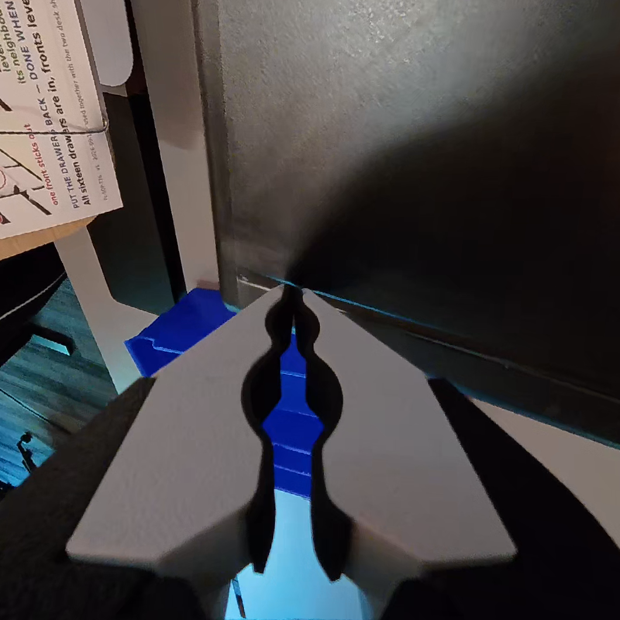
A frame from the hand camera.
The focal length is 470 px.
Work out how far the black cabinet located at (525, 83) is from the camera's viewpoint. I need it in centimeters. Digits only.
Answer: 9.5
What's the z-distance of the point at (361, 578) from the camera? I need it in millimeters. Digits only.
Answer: 71
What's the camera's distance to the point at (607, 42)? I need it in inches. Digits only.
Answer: 3.4
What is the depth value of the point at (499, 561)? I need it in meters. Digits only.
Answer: 0.063
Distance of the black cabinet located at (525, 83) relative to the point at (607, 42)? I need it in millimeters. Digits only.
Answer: 13
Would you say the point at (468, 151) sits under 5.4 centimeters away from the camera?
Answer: No.
